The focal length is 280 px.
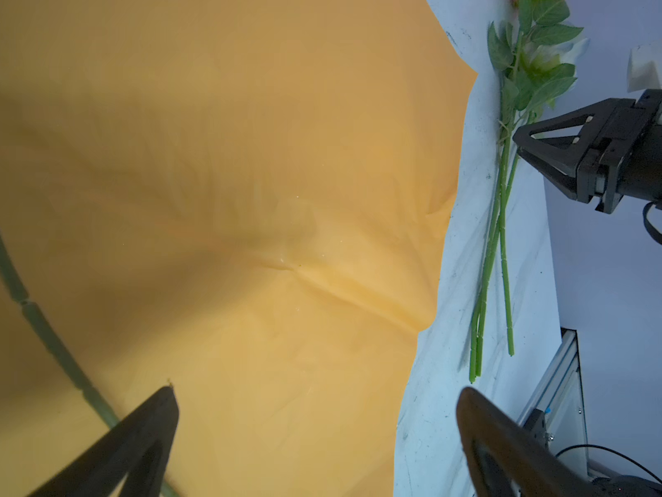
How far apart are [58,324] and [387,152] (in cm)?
21.8

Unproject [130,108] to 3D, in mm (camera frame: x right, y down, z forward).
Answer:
(-88, -58, 119)

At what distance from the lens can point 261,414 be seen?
15.8cm

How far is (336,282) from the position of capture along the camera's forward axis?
190mm

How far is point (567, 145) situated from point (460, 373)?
0.25m

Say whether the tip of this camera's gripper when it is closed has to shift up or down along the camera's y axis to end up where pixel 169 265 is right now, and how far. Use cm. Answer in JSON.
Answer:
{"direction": "up", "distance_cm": 4.2}

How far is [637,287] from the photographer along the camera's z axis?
0.46 m

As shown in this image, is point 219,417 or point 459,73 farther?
point 459,73

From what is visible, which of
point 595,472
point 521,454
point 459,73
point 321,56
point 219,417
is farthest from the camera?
point 595,472

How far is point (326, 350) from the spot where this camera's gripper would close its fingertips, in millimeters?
92

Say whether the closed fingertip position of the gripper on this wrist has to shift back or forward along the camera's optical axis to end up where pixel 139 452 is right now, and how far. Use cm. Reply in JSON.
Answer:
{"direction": "back", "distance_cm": 2.1}

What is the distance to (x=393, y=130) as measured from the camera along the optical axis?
0.755 feet

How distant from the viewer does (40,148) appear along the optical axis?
3.97 inches

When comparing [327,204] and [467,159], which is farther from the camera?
[467,159]

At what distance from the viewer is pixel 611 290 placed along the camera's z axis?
1.597 ft

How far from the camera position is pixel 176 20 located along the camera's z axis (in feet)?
0.43

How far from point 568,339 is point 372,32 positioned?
1.955 feet

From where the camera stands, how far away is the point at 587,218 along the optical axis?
47.4 centimetres

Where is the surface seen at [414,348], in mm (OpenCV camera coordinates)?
(71, 80, 244)

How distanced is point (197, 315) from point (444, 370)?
0.24 meters

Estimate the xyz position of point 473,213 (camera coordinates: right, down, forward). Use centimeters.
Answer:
(15.7, -3.6, 31.6)

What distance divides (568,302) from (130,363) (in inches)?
26.54

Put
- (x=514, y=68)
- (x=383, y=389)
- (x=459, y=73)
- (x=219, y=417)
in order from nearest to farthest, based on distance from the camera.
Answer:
(x=219, y=417)
(x=383, y=389)
(x=459, y=73)
(x=514, y=68)

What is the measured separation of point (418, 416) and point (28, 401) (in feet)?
0.84

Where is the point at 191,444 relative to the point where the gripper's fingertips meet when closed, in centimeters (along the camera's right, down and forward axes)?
(-6.4, 4.0, 4.0)

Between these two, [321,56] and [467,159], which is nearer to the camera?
[321,56]

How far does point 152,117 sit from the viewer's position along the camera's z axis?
0.12 metres
